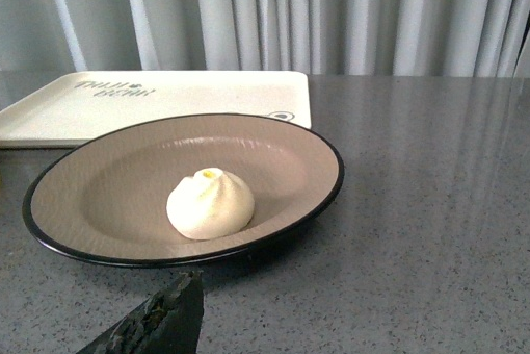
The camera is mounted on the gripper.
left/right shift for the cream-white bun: 3.2 inches left.
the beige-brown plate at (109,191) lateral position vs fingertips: 6.9 inches left.
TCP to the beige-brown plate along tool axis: 7.7 inches.
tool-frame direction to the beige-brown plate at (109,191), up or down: Down.
